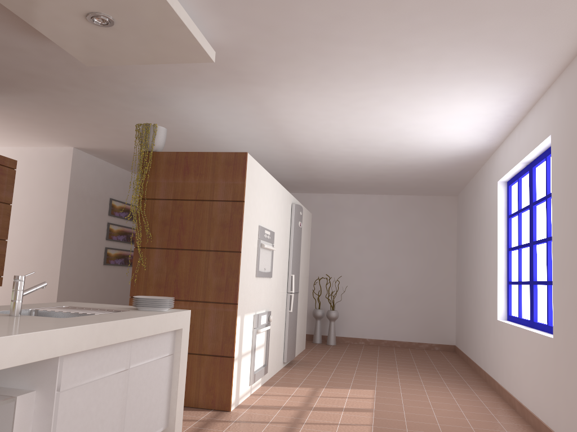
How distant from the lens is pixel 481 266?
5.99 metres

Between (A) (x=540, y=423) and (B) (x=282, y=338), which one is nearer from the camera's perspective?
(A) (x=540, y=423)

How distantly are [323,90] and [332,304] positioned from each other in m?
4.78

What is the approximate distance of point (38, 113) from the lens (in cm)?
492

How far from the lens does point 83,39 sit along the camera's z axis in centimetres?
295

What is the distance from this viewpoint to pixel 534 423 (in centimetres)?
372

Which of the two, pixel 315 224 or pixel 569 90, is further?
pixel 315 224

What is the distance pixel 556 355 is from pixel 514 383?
1.19m

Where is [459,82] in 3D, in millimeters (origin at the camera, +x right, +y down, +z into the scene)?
(1243, -972, 3631)

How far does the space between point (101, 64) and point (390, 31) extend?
187 cm

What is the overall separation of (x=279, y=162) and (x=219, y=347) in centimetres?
319

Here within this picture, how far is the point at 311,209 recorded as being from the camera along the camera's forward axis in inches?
340

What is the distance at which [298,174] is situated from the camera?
713 cm

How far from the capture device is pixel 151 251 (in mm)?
4026

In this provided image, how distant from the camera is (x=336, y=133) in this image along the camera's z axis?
16.6 ft

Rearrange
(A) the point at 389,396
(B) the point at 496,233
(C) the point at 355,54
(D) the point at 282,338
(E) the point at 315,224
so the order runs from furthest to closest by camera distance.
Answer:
(E) the point at 315,224, (D) the point at 282,338, (B) the point at 496,233, (A) the point at 389,396, (C) the point at 355,54

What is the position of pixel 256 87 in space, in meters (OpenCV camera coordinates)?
(-0.26, -1.01, 3.94)

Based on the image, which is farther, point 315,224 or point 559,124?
point 315,224

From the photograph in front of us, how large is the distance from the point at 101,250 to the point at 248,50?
4600 millimetres

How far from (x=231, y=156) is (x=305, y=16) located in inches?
57.2

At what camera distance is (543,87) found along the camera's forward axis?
3639 mm

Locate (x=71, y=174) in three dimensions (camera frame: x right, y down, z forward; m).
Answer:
(-2.70, -0.52, 6.22)

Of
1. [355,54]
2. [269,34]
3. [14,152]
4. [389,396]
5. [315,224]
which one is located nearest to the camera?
[269,34]
